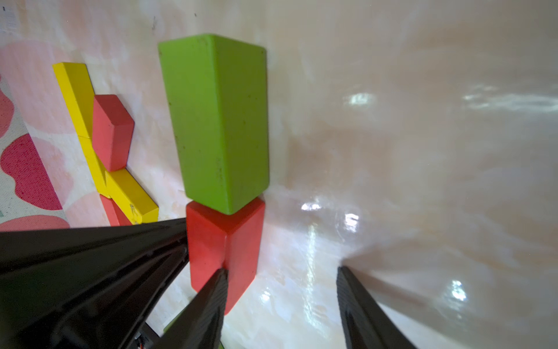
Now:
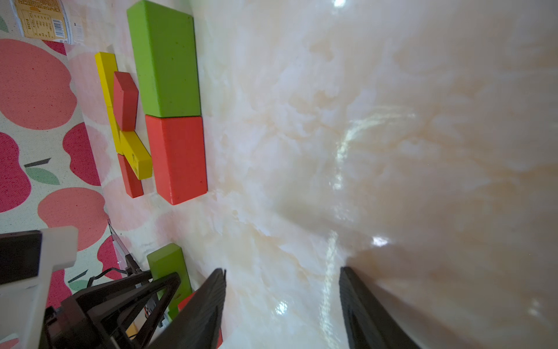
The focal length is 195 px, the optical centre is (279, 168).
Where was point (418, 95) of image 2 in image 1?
out of view
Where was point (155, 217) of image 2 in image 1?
hidden
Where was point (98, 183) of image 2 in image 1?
[58, 207]
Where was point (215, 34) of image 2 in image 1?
[315, 81]
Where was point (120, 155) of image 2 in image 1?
[105, 198]
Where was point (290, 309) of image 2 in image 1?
out of view
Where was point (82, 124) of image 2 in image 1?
[26, 136]
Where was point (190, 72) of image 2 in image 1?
[262, 132]
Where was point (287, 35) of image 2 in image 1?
[507, 119]
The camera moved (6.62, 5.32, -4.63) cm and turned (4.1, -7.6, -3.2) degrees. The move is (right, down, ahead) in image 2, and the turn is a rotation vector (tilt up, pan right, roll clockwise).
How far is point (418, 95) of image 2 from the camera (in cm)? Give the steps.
In image 1: out of view, so can't triangulate
Depth ≈ 6.7 cm
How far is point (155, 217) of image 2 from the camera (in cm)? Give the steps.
In image 1: hidden, so can't triangulate
Depth ≈ 28.2 cm
